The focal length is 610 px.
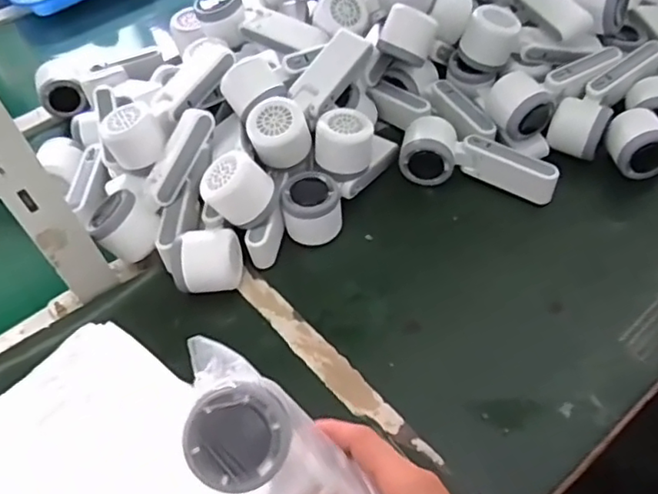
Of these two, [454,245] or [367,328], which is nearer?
[367,328]

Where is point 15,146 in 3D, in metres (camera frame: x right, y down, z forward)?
(-0.240, -0.077, 0.479)

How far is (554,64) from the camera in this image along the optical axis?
697 millimetres

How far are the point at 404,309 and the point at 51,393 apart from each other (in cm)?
29.8

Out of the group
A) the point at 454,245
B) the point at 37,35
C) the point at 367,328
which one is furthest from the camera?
the point at 37,35

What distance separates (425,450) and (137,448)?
0.713 ft

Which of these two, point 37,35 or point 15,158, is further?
point 37,35

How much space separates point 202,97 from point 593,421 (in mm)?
498

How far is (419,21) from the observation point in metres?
0.66

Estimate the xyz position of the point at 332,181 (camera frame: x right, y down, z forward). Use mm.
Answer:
(4, -65, 613)

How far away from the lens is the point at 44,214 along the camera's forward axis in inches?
20.50

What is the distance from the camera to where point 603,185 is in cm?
64.8

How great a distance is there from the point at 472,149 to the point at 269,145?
21.3 centimetres

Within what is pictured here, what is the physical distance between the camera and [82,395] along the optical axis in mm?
478

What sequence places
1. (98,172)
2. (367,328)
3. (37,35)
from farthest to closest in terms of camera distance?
(37,35), (98,172), (367,328)

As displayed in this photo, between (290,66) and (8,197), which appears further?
(290,66)

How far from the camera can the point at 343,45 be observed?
63.2 centimetres

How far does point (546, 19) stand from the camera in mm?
672

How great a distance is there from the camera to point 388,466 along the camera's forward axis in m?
0.34

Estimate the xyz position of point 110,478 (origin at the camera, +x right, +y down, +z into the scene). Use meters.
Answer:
(-0.157, 0.166, 0.444)

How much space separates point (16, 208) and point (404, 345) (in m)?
0.34

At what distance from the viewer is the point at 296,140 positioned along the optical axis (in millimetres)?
602

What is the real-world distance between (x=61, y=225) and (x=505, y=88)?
45.9 centimetres
